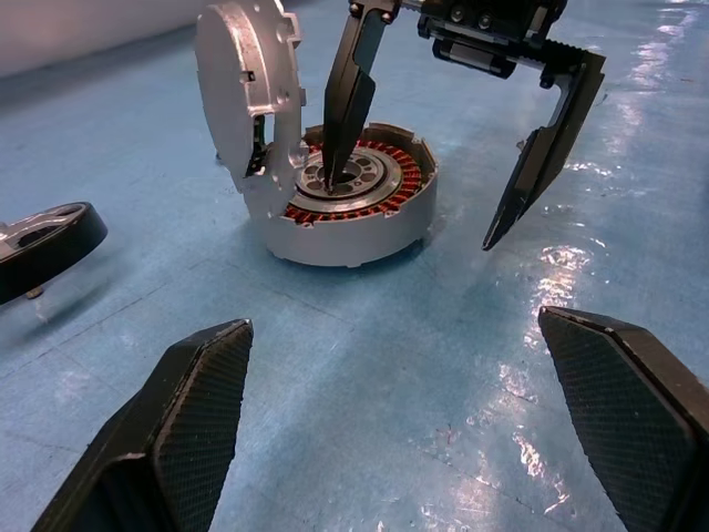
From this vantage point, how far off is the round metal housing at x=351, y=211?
~0.193 m
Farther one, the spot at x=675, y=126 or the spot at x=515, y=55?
the spot at x=675, y=126
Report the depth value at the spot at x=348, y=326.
~0.181 m
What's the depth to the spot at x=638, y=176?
~0.269 m
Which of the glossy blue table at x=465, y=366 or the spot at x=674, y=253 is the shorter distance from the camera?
the glossy blue table at x=465, y=366
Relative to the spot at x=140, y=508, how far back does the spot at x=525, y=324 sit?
~0.117 m
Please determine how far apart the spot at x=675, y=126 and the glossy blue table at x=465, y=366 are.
~0.290 m
